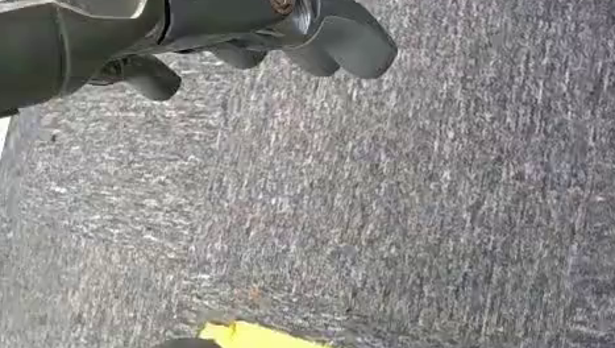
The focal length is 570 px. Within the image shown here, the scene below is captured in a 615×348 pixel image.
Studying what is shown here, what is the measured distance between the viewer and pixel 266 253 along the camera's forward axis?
720mm

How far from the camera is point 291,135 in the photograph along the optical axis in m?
0.74

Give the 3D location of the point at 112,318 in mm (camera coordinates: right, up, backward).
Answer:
(-300, -221, -830)

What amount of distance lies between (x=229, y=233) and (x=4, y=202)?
1.837 ft

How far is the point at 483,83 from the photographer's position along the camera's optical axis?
632 millimetres

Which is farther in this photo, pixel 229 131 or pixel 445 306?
pixel 229 131

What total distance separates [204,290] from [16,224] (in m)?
0.48

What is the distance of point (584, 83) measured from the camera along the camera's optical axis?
1.906 ft

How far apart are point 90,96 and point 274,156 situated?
1.387 ft

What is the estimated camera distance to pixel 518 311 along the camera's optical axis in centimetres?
56.0

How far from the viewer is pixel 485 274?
58.3 centimetres

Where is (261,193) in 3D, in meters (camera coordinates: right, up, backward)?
(-0.063, -0.026, -0.746)

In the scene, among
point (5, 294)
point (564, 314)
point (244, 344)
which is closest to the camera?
point (564, 314)

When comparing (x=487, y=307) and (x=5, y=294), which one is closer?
(x=487, y=307)

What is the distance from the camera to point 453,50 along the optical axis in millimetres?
659

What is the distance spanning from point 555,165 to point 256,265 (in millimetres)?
363

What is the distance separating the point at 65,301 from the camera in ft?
2.93

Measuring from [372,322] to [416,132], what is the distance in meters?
0.22

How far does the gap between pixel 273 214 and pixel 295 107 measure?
143mm

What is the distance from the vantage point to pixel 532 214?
57.5 cm

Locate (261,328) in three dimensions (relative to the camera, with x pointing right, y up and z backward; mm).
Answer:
(-59, -195, -698)

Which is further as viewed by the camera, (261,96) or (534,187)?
(261,96)

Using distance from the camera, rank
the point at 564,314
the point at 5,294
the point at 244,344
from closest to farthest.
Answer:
the point at 564,314
the point at 244,344
the point at 5,294
